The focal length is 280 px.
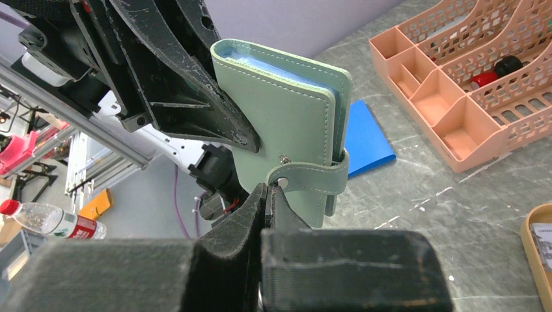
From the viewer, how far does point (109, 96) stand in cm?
48.2

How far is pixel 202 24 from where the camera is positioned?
174mm

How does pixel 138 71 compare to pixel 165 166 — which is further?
pixel 165 166

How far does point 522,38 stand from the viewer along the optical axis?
0.512 metres

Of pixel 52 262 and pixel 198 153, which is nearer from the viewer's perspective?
pixel 52 262

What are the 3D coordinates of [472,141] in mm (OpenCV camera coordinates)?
(344, -24, 505)

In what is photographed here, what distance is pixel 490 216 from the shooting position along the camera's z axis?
43.9 centimetres

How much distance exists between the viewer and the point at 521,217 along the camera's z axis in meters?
0.423

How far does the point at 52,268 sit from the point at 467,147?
595 millimetres

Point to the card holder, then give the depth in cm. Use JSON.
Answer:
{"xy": [283, 107], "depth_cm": 13.3}

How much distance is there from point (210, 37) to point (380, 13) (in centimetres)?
78.6

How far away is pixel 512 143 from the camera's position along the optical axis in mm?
459

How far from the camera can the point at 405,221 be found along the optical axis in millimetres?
484

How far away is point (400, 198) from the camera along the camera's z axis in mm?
508

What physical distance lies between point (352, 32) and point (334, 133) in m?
0.777

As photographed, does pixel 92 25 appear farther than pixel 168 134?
No

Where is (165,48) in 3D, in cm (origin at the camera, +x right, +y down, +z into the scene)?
(-6.3, -5.8, 15.3)

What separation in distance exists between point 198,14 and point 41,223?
73.7 cm
